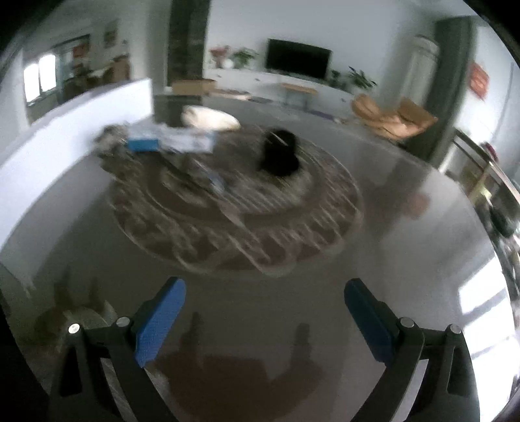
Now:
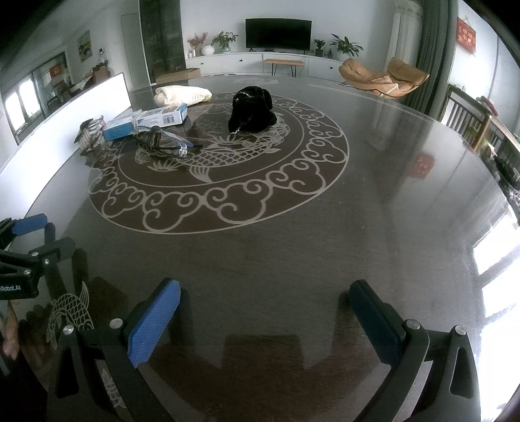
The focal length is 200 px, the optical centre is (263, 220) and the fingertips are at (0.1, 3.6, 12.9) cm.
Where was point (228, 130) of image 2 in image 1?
[254, 170]
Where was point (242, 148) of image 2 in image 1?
[268, 192]
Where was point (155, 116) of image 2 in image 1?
[184, 138]
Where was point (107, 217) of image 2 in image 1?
[133, 239]
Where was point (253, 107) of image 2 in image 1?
[285, 154]
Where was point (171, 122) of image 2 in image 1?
[200, 149]
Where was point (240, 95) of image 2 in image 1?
[272, 137]
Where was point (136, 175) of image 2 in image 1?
[164, 200]
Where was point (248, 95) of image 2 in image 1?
[282, 142]
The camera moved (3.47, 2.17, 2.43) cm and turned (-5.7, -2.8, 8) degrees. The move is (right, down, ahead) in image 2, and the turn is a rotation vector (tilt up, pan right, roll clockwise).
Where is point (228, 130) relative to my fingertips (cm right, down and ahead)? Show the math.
Match in image 1: (254, 170)
Lens distortion: too large to triangulate
Depth by eye ≈ 23.4 cm
Right of the camera ≈ -4.5 cm
Down from the camera ≈ -11.5 cm
Offset = (right, down, depth) - fingertips = (-4.5, -11.5, 23.4) - (0.1, 3.6, 12.9) = (-4.6, -15.1, 10.5) cm
Would the fingertips close on that exact spot? no
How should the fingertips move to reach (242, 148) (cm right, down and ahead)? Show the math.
Match in image 1: (268, 192)
Lens distortion: small
With the camera's turn undone = (268, 192) rotated by (5.7, 2.8, -8) degrees = (273, 170)
Parallax in x = 273 - 242 = 31 px
Pixels from centre = 273 - 263 = 10 px
Depth = (focal length * move right - pixels from centre * move ahead) / parallax = (200 * 3.47 - 10 * 2.43) / 31 = (694 - 24.3) / 31 = 669.7 / 31 = 21.6 cm
Right of the camera ≈ -2.5 cm
Down from the camera ≈ -8.2 cm
Offset = (right, down, depth) - fingertips = (-2.5, -8.2, 21.6) - (0.1, 3.6, 12.9) = (-2.6, -11.8, 8.7) cm
Would the fingertips close on that exact spot? no
